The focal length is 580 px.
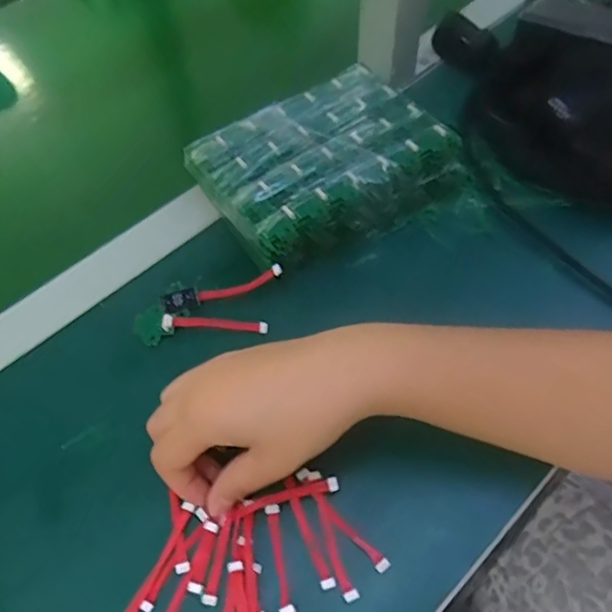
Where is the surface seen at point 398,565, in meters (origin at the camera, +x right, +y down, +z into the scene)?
(0.051, 0.143, 0.317)

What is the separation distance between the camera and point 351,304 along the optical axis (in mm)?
435

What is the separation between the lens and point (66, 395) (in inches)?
14.95

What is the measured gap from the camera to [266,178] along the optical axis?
0.42 meters

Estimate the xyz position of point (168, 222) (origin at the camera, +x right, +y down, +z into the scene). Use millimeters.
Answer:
(-106, -65, 445)

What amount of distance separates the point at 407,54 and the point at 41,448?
43.2cm

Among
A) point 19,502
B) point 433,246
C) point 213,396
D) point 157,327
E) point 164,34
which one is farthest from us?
point 164,34

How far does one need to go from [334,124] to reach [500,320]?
200mm

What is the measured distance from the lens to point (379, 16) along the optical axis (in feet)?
1.59

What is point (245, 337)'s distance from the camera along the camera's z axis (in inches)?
15.64

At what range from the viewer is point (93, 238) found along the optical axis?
3.182 feet

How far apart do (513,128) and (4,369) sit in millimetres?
446

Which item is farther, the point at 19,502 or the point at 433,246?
the point at 433,246

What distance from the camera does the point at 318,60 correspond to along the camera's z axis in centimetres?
135.3

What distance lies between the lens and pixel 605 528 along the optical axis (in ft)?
1.43

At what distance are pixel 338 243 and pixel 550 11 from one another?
30.2 cm

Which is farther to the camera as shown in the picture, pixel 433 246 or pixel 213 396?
pixel 433 246

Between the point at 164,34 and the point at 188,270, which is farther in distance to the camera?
the point at 164,34

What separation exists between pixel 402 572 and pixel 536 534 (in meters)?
0.18

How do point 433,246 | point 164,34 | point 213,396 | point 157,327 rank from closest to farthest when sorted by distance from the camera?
point 213,396
point 157,327
point 433,246
point 164,34

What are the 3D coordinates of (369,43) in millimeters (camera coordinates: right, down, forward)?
(56, -233, 511)

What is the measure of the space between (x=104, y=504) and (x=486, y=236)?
32.1 centimetres

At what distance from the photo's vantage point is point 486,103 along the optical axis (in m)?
0.51
